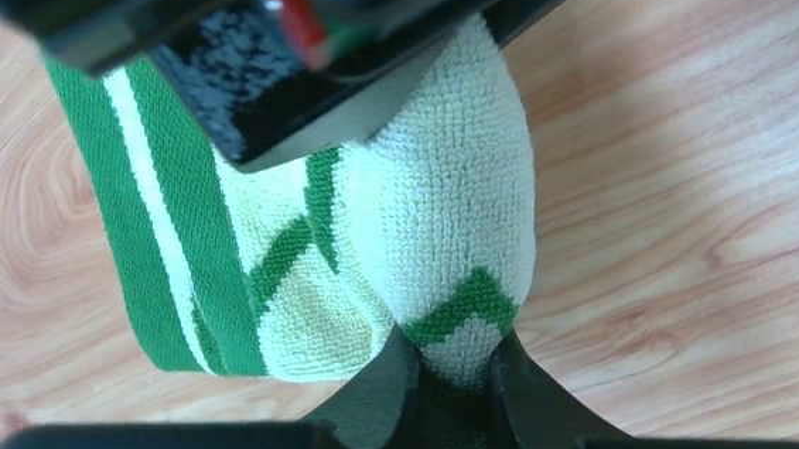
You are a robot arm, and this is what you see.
Given the gripper's current pointing direction, how far ahead of the fingertips is the towel @ [280, 271] in inches? Format: JSON Answer: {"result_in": 0.4}
What's the left-right separation from the fingertips to the towel @ [280, 271] in inches? Format: JSON Count left as positive. Answer: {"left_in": 1.8}
